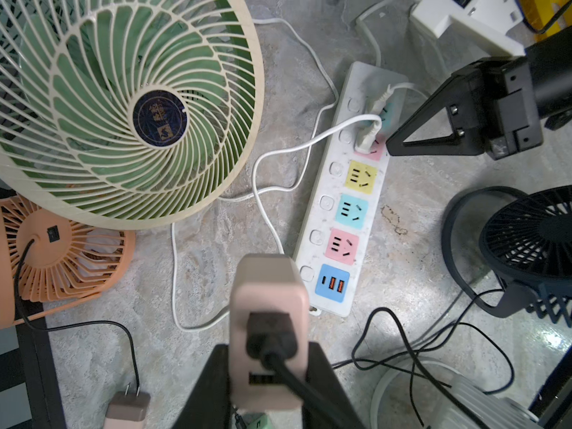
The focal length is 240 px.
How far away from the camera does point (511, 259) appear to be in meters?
0.262

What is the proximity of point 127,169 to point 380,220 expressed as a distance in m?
0.295

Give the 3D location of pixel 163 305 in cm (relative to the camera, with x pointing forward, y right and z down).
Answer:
(28.8, -15.4, 10.7)

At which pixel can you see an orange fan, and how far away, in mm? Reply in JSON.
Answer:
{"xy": [49, 252], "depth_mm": 228}

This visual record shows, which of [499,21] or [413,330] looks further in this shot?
[413,330]

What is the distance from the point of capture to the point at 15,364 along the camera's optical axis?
0.235 meters

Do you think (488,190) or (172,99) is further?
(488,190)

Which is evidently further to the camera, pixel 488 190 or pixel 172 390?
pixel 488 190

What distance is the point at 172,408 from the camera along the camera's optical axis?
0.274 meters

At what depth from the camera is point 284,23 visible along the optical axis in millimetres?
357

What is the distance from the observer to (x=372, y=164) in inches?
12.01

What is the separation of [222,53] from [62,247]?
0.242 meters

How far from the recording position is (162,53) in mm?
177

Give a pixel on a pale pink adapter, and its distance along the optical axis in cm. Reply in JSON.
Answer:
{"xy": [267, 297], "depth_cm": 6.8}

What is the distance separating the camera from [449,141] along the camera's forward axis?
0.253 metres

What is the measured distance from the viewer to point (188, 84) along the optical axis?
7.95 inches

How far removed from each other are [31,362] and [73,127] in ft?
0.853

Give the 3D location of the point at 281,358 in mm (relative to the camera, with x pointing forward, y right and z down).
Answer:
(60, -1, 34)

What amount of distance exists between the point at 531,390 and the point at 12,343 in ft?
1.973
